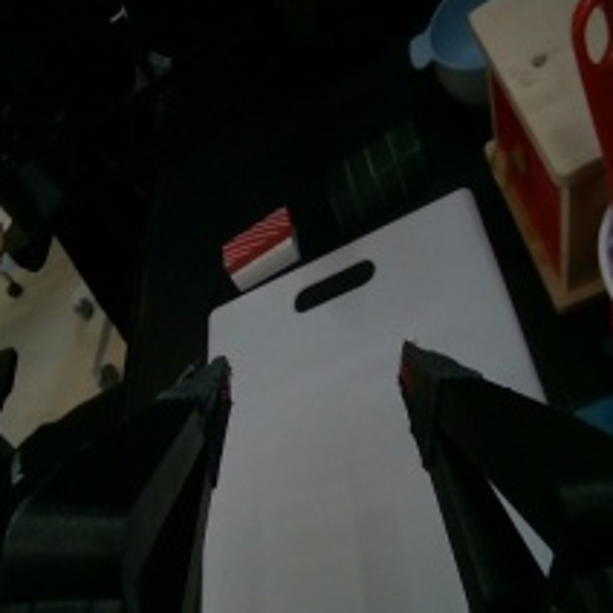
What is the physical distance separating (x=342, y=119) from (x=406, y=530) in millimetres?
394

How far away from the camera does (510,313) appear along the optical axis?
34.9 cm

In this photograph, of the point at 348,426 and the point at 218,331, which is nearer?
the point at 348,426

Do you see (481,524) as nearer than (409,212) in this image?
Yes

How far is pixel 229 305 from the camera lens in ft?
1.62

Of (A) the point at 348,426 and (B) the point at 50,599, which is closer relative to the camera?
(B) the point at 50,599

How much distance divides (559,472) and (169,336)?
484 mm

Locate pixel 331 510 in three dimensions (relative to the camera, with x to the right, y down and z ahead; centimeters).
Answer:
(1.8, 11.3, 33.4)

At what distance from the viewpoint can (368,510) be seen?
1.058 feet

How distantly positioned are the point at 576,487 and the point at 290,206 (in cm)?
47.6

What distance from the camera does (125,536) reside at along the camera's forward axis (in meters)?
0.07

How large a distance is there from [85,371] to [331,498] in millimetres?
1735

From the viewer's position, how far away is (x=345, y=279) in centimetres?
43.8

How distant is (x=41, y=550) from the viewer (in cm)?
6.8

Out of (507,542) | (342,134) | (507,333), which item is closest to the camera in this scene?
(507,542)

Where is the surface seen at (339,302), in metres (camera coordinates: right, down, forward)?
(0.031, -0.003, 0.428)

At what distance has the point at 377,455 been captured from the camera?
0.34 m

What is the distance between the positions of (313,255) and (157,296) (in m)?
0.22

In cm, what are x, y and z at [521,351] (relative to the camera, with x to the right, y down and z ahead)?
(15.6, 2.4, 33.2)

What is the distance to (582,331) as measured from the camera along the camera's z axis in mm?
321

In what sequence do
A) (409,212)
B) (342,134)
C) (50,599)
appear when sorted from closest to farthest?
(50,599) → (409,212) → (342,134)

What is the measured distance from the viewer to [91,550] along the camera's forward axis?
0.07 metres
